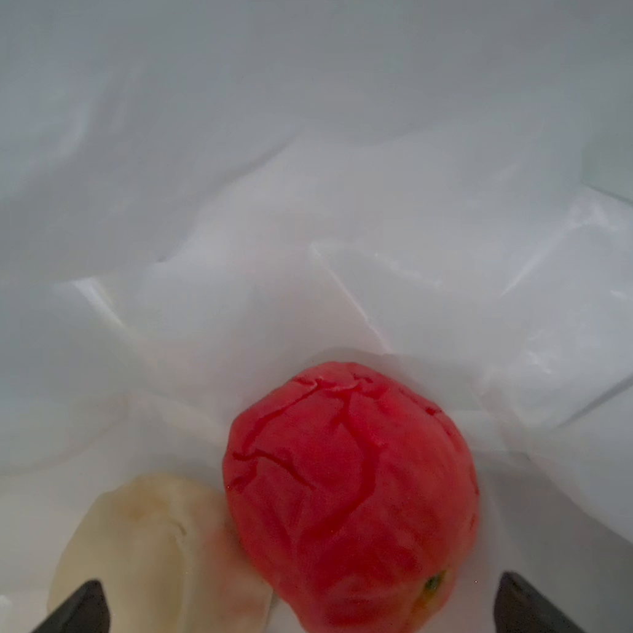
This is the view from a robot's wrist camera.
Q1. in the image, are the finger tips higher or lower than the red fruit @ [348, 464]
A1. Lower

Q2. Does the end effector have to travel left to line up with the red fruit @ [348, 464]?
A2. No

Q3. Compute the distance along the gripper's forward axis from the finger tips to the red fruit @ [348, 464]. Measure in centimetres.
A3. 3.0 cm

